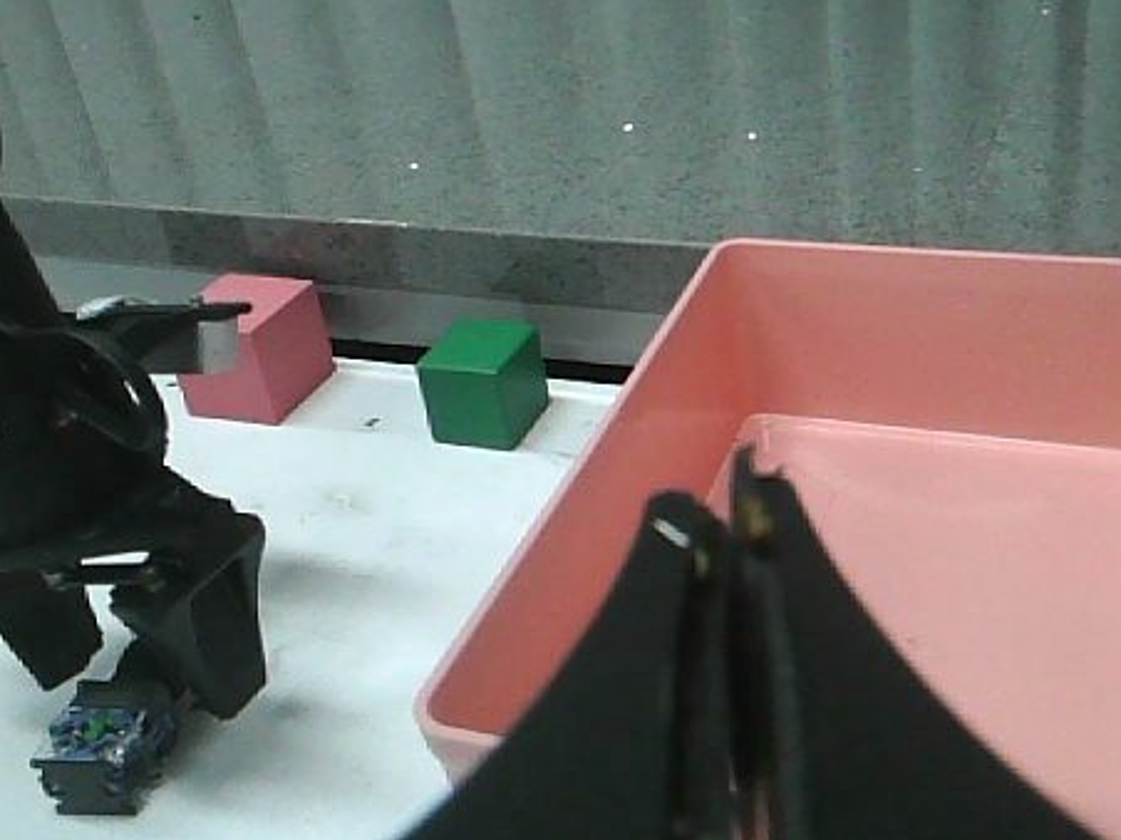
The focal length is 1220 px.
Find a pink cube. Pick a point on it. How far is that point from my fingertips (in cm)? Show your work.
Where the fingertips would meet: pixel (733, 581), depth ≈ 11.7 cm
Pink cube: pixel (288, 360), depth ≈ 69.0 cm
Ahead = object depth - fingertip depth = 69.0 - 11.7 = 57.3 cm
Right of the fingertips ≈ -23.6 cm
Down from the fingertips ≈ 3.2 cm
Straight-line distance = √(ahead² + right² + down²) = √(57.3² + (-23.6)² + 3.2²) = 62.1 cm
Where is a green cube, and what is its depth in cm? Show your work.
Position in the image: (487, 392)
Edges: (482, 320), (482, 447)
Size in pixels = 447 - 320 = 127 px
Real size ≈ 6.7 cm
Distance = focal length · real size / size in pixels = 1220 · 6.7 / 127 = 64.4 cm
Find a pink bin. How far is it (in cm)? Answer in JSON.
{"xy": [1010, 437], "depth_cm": 60.5}
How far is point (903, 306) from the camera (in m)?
0.590
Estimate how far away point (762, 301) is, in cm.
61.3
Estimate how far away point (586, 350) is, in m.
0.685
